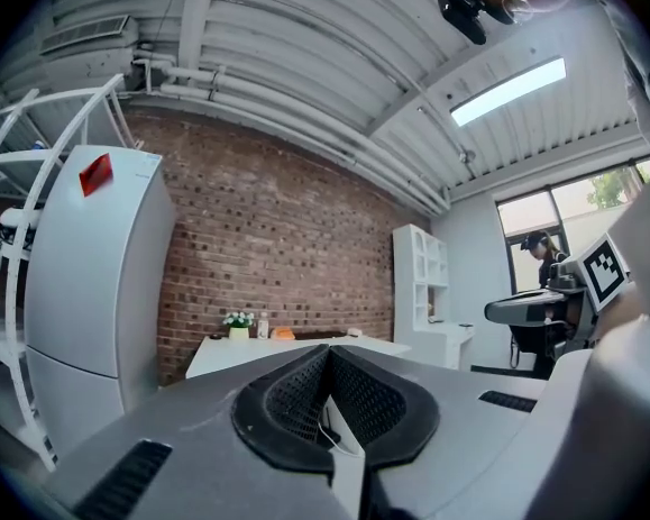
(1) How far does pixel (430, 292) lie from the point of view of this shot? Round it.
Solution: 2.2 metres
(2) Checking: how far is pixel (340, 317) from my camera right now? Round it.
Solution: 1.5 metres
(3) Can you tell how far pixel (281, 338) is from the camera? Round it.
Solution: 1.1 metres
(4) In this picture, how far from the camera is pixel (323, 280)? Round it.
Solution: 1.4 metres
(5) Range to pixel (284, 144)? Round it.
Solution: 1.5 metres
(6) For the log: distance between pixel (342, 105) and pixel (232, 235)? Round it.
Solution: 1.6 metres
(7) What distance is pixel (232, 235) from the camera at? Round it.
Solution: 1.1 metres
